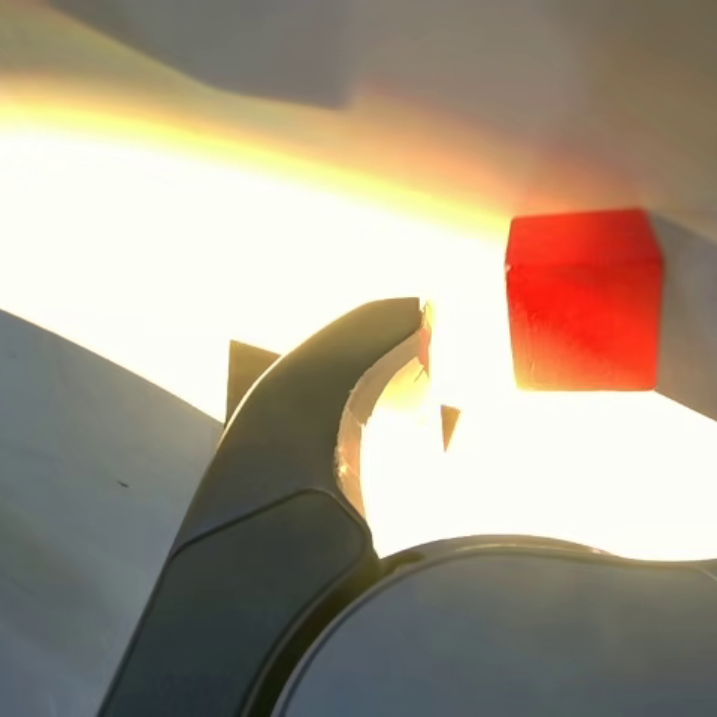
[request] Is the red cube at (583, 272) more than 5 centimetres in width? True or false?
[reply] false
[request] How far from the camera would you say the red cube at (583, 272) is? Spell it out.
[reply] fifteen centimetres
